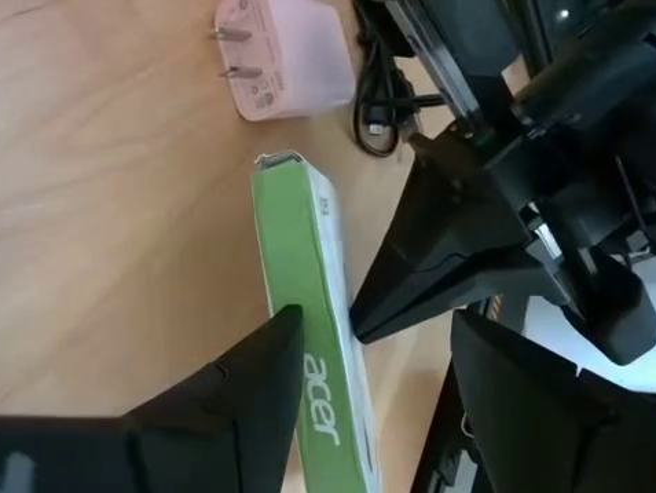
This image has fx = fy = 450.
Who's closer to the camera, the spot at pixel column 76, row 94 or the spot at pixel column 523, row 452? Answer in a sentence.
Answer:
Out of the spot at pixel column 76, row 94 and the spot at pixel column 523, row 452, closest to the camera is the spot at pixel column 523, row 452.
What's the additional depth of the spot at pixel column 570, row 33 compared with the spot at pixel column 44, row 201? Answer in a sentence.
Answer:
The additional distance from the camera to the spot at pixel column 570, row 33, beyond the spot at pixel column 44, row 201, is 3.1 centimetres.
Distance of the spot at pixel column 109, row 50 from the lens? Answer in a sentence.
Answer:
Along the camera's viewing axis, the spot at pixel column 109, row 50 is 12.7 centimetres out.
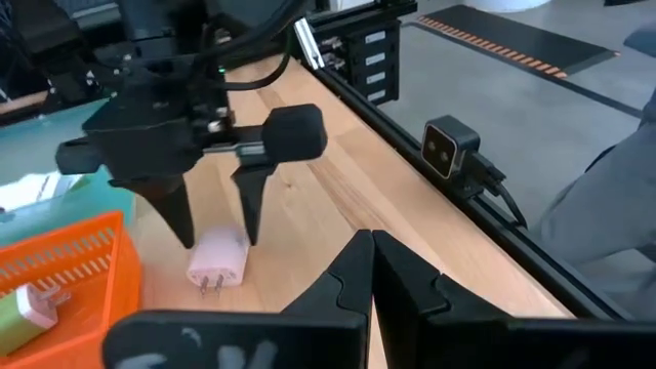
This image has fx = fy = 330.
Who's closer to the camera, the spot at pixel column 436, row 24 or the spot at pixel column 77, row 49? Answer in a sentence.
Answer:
Out of the spot at pixel column 436, row 24 and the spot at pixel column 77, row 49, closest to the camera is the spot at pixel column 77, row 49.
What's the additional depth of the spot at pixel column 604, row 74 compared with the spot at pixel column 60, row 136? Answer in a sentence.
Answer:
The additional distance from the camera to the spot at pixel column 604, row 74, beyond the spot at pixel column 60, row 136, is 146.3 centimetres.
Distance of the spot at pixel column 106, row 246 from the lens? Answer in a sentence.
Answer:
Along the camera's viewing axis, the spot at pixel column 106, row 246 is 28.3 centimetres out.
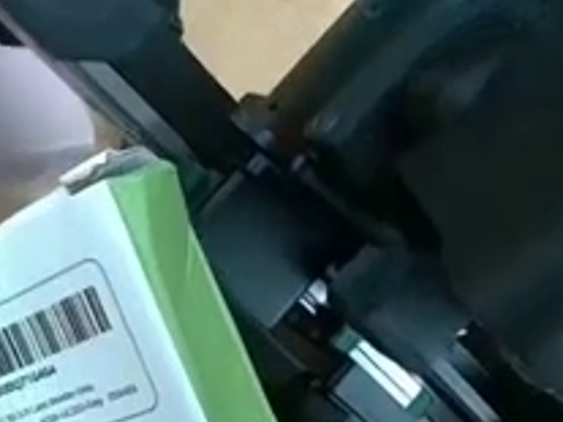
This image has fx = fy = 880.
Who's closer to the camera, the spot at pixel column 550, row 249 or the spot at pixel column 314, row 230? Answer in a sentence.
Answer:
Out of the spot at pixel column 550, row 249 and the spot at pixel column 314, row 230, closest to the camera is the spot at pixel column 550, row 249.
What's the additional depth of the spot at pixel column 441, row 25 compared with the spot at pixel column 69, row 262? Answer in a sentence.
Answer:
The additional distance from the camera to the spot at pixel column 441, row 25, beyond the spot at pixel column 69, row 262, is 3.5 centimetres.
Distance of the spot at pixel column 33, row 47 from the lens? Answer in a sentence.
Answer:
Along the camera's viewing axis, the spot at pixel column 33, row 47 is 12.1 centimetres out.
